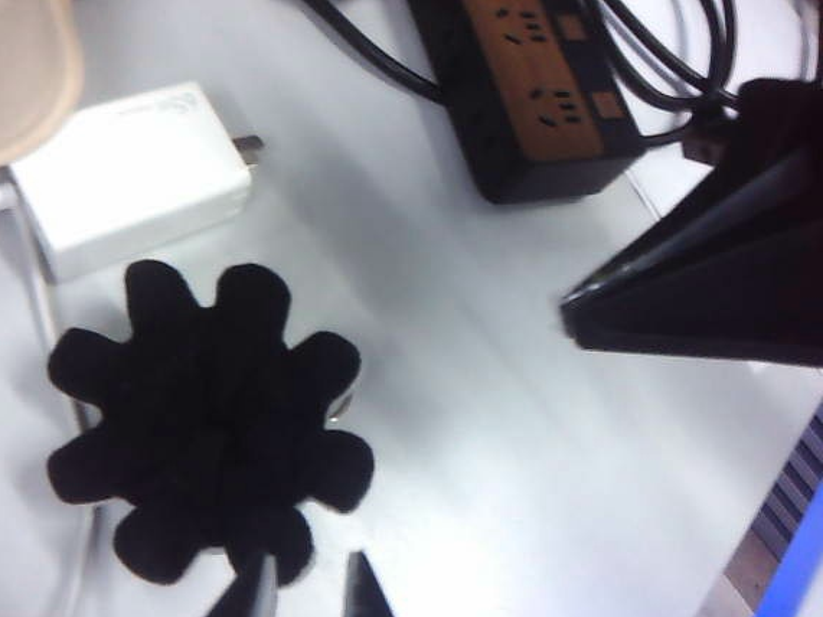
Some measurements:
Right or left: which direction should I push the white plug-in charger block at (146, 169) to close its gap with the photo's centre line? right
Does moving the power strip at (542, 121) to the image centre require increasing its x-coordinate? no
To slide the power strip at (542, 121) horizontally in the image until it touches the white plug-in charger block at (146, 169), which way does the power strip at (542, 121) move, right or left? left
